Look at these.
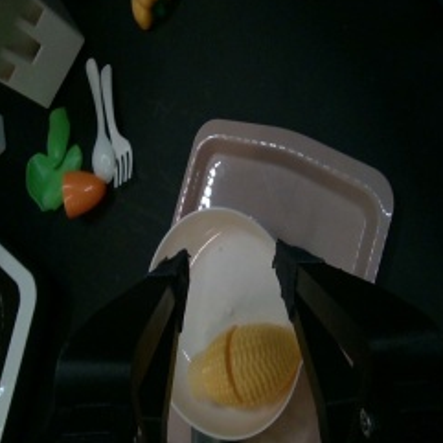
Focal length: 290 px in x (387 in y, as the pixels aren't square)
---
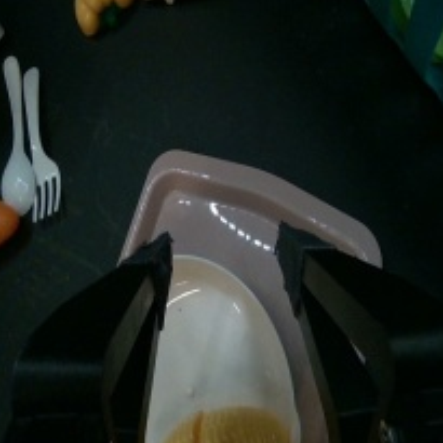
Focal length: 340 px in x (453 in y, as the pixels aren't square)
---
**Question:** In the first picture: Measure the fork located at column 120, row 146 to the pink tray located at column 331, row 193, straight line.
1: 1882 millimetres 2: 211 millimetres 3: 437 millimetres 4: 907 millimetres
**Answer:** 2: 211 millimetres

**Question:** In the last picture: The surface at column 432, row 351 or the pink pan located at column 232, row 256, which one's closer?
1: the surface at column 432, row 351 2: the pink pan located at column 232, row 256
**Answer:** 1: the surface at column 432, row 351

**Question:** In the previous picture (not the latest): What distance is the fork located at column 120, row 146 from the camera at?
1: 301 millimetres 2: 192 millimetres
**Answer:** 1: 301 millimetres

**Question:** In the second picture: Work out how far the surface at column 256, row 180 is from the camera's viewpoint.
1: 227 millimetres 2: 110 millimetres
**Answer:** 1: 227 millimetres

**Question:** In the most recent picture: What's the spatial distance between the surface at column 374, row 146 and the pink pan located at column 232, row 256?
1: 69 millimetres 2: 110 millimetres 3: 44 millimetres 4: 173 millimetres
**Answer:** 2: 110 millimetres

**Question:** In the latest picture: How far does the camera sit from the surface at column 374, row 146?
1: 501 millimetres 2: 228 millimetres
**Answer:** 2: 228 millimetres

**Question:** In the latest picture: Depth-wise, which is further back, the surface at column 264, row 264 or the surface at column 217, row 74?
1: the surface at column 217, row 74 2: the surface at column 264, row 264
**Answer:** 1: the surface at column 217, row 74

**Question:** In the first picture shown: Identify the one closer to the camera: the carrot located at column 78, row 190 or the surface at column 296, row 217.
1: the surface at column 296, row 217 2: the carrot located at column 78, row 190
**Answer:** 1: the surface at column 296, row 217

